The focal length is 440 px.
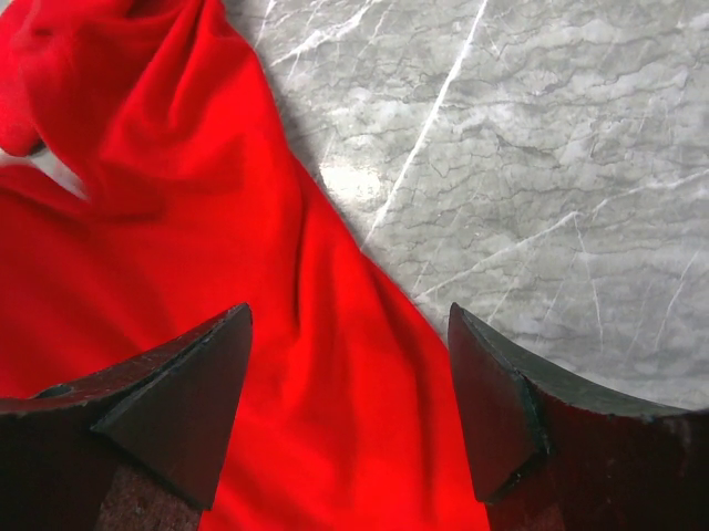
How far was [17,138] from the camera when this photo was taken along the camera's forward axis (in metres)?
0.258

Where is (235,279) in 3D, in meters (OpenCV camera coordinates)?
(-0.066, 0.008, 0.223)

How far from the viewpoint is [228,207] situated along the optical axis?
219mm

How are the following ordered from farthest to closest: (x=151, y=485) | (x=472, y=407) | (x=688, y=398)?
(x=688, y=398) > (x=472, y=407) > (x=151, y=485)

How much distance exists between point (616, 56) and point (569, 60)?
20 mm

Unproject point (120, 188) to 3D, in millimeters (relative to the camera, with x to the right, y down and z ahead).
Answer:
(-125, -39, 222)

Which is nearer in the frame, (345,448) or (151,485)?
(151,485)

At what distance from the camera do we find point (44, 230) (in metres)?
0.240

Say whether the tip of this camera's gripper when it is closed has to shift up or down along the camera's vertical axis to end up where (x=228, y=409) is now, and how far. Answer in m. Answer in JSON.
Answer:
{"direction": "down", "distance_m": 0.024}

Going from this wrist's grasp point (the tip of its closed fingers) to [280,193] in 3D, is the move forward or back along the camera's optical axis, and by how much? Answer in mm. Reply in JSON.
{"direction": "forward", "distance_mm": 60}

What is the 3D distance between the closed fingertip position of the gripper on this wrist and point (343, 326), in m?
0.070

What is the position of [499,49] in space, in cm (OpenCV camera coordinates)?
(6.6, -10.5, 21.1)

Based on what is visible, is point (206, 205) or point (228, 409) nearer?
point (228, 409)

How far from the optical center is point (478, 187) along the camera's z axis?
0.217 metres

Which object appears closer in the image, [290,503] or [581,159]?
[581,159]

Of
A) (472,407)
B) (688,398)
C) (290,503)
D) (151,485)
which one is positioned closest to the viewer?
(151,485)

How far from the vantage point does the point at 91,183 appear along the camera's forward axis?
0.227 meters

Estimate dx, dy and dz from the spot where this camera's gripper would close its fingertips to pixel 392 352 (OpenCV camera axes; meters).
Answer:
(0.020, 0.025, 0.066)

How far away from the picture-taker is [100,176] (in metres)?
0.223

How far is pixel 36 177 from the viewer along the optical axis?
0.245m

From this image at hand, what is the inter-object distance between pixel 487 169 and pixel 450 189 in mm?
21

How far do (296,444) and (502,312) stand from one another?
123 millimetres

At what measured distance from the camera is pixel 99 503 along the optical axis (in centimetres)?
6.9

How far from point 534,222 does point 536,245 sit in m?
0.011

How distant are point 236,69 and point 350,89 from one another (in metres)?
0.059

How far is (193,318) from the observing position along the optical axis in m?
0.233
